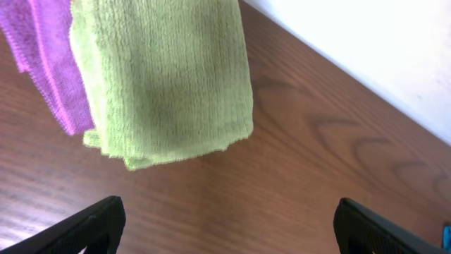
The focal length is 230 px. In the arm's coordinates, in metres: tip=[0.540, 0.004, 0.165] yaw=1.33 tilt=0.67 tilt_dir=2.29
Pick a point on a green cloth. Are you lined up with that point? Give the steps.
Green cloth: pixel (158, 49)
Going straight down, the gripper lands at: (162, 168)
Error right in the picture ≈ -0.017 m
Error up in the picture ≈ 0.101 m
Picture right, in the arm's axes = (cos(yaw), sin(yaw)) = (cos(1.33), sin(1.33)) = (0.238, 0.971)
Picture up, in the arm's axes = (-sin(yaw), cos(yaw)) = (-0.971, 0.238)
Move = error right × picture right + error up × picture up = -0.017 × (0.238, 0.971) + 0.101 × (-0.971, 0.238) = (-0.102, 0.008) m
New position = tip + move = (0.540, 0.004) + (-0.102, 0.008) = (0.438, 0.012) m
Length of the move = √((-0.102)² + 0.008²) = 0.102 m
Lined up (within 0.02 m)? 0.102 ≥ 0.02, so no
